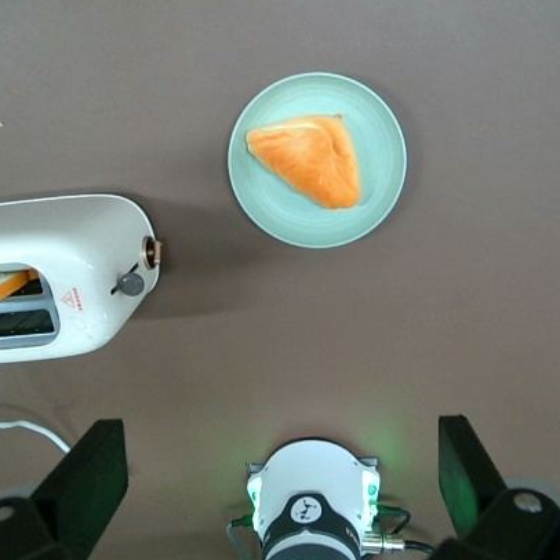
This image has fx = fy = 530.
Question: Figure out whether the cream-white toaster lies left or right of the hand. Use a full sentence.
Answer: To grasp the cream-white toaster, the jaws have to slide left.

Question: The cream-white toaster: how far in front of the fingers, along the direction the hand points? (Unit: meters) Use a full sentence.
Answer: The along-axis distance from the fingertips to the cream-white toaster works out to 0.346m.

